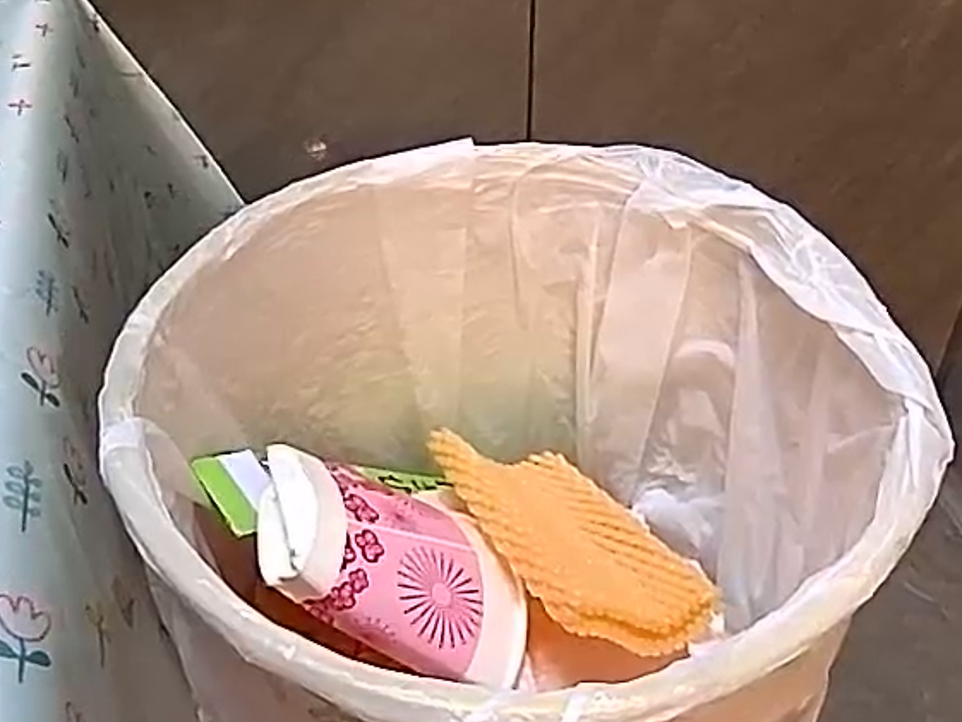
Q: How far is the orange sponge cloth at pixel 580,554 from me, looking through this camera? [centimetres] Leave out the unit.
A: 35.2
